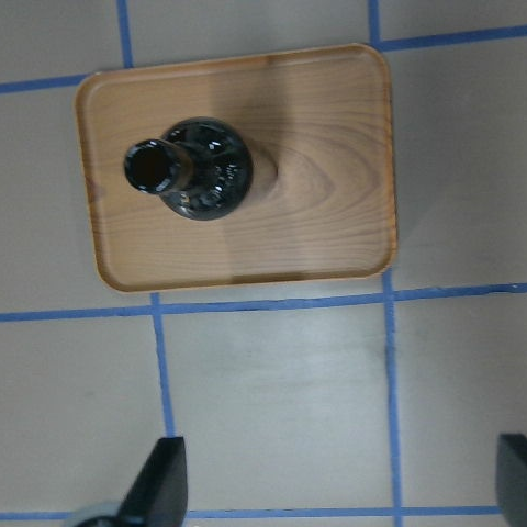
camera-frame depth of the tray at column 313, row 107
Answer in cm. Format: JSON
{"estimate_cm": 49.6}

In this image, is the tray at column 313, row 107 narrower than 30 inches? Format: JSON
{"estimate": true}

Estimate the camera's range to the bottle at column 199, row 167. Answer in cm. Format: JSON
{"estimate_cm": 34.9}

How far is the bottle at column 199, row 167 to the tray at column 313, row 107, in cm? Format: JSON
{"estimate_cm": 18.9}

